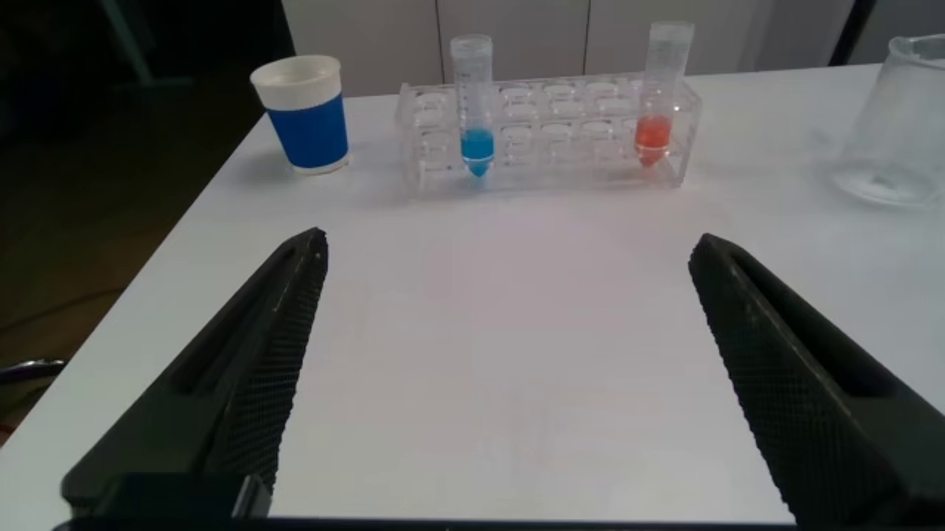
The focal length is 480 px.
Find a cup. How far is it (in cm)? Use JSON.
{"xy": [297, 101], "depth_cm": 40.6}
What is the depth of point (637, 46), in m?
1.214
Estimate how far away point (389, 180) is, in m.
0.444
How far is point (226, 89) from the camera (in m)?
2.836
